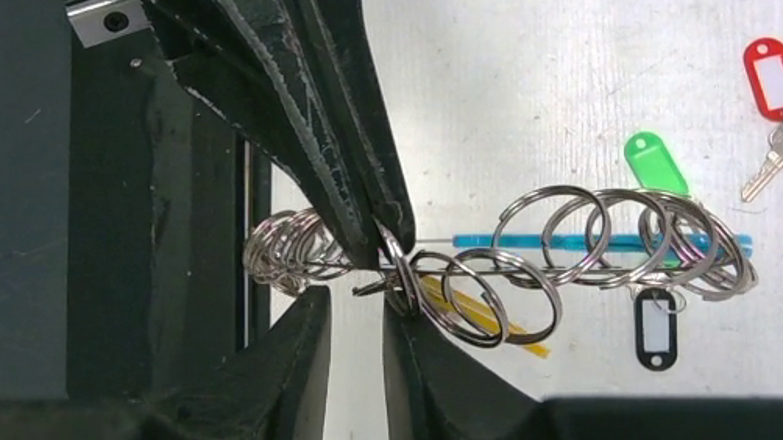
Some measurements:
Would a small leftward step of the gripper, as seen by the wrist camera, shrink its side-to-side gap to the green-tagged key @ (646, 153)?
No.

Would the red-tagged key @ (768, 63) be right of centre in a horizontally flipped copy of this image?
No.

Suppose the picture were reflected as in a mirror. Where would the green-tagged key @ (646, 153) sit relative to the gripper, left or right?
Left.

